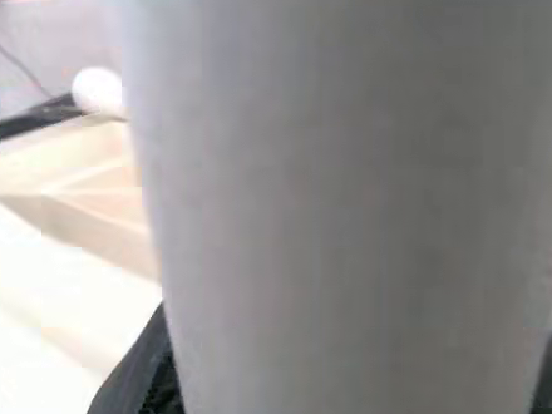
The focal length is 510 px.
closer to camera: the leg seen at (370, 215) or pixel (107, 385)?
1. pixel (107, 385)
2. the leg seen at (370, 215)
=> 2. the leg seen at (370, 215)
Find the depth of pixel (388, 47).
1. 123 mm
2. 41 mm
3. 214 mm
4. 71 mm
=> 2. 41 mm
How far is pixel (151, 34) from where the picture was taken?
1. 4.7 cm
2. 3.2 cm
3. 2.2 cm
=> 1. 4.7 cm
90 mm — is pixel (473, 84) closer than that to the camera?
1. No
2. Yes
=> 2. Yes
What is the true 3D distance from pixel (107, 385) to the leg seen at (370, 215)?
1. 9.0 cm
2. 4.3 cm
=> 2. 4.3 cm
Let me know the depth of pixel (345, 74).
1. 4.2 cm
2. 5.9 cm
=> 1. 4.2 cm
